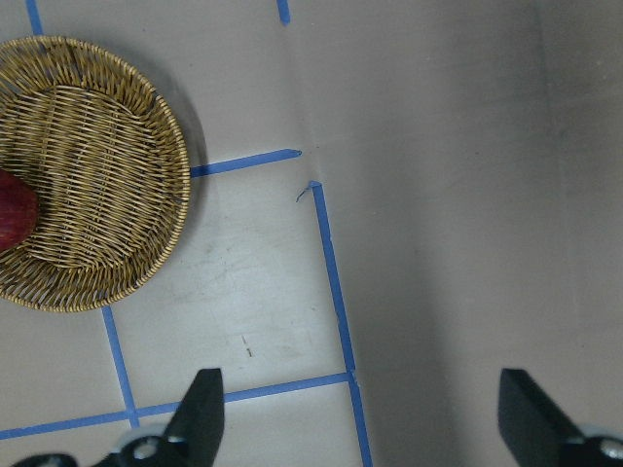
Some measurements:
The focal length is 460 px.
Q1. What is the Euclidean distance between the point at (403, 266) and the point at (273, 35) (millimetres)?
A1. I'd say 257 millimetres.

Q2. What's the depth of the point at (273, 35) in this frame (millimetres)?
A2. The depth is 429 millimetres.

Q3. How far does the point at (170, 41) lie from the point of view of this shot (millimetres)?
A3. Depth: 430 millimetres.

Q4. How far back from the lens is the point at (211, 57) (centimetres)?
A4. About 43.2 centimetres from the camera.

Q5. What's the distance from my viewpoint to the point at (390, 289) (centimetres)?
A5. The camera is 46.5 centimetres from the point at (390, 289).

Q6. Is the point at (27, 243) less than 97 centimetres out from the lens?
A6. Yes.

